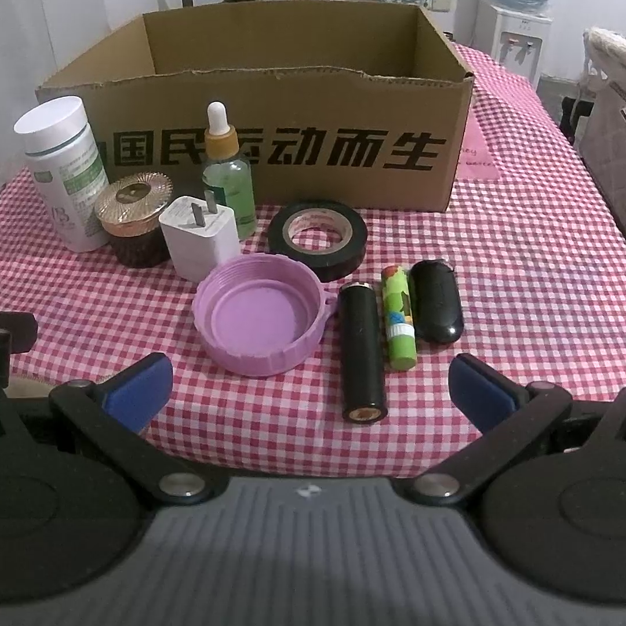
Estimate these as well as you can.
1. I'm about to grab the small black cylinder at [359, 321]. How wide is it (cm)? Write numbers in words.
two centimetres
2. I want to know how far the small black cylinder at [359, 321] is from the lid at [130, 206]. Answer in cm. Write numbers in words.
sixteen centimetres
